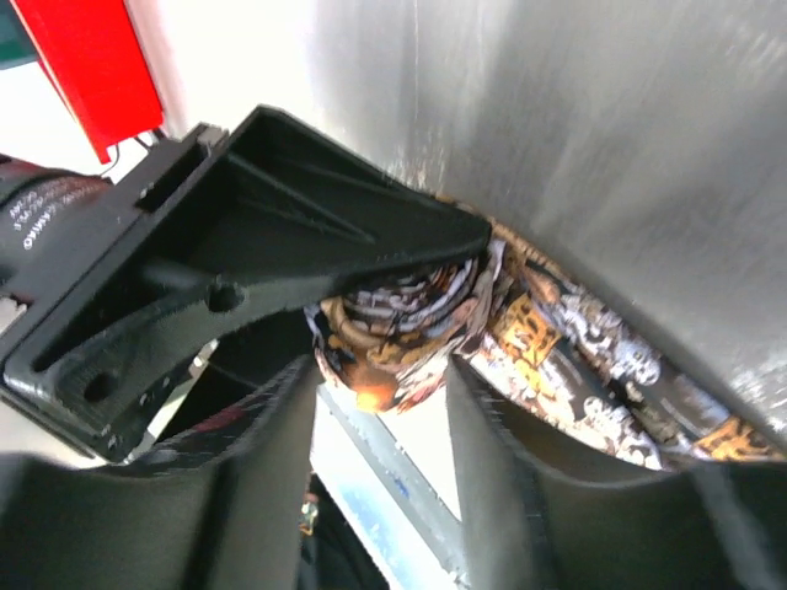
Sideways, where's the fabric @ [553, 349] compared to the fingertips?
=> Roughly 0.053 m to the right.
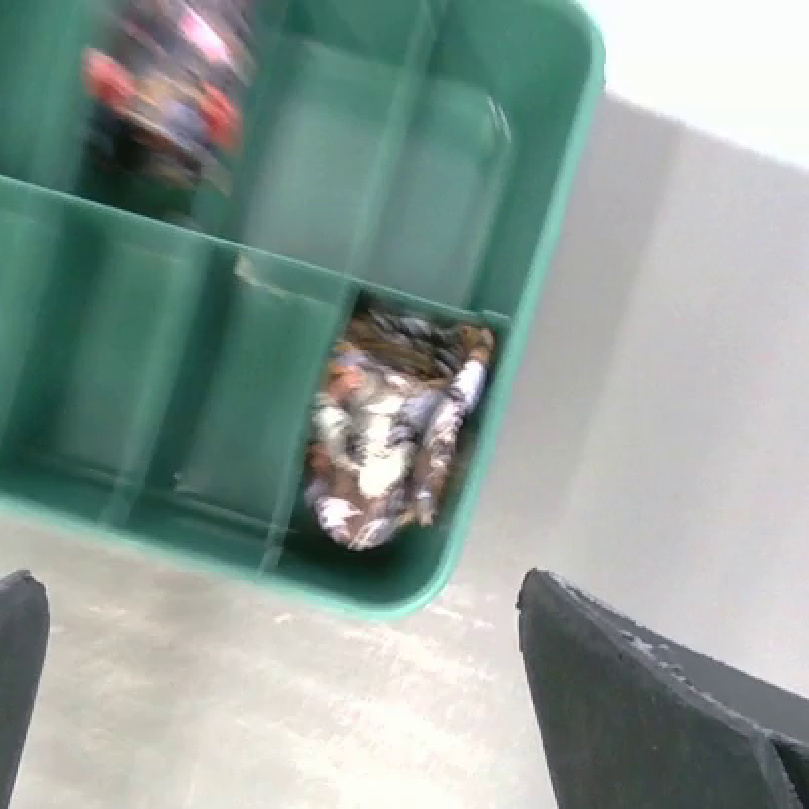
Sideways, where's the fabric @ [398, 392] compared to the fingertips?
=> Roughly 0.037 m to the right.
